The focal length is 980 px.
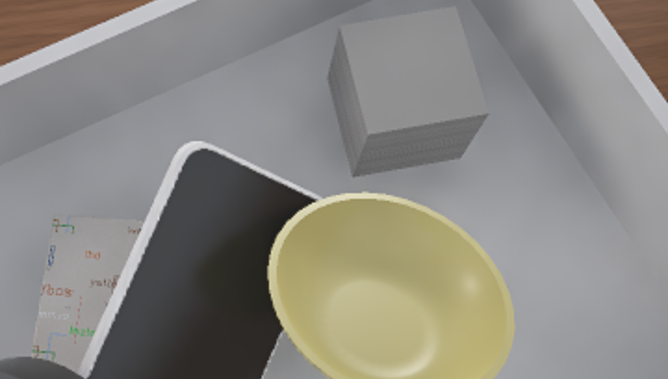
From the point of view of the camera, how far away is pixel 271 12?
1.459ft

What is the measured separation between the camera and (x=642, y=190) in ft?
1.429

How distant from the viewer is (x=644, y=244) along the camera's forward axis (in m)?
0.454

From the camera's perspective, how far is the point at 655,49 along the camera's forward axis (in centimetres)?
50.1

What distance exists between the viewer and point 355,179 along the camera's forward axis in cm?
45.8

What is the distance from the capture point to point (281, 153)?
1.504 ft

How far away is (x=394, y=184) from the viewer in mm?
459

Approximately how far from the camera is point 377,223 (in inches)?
15.69

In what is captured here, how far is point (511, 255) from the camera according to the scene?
45.4 centimetres
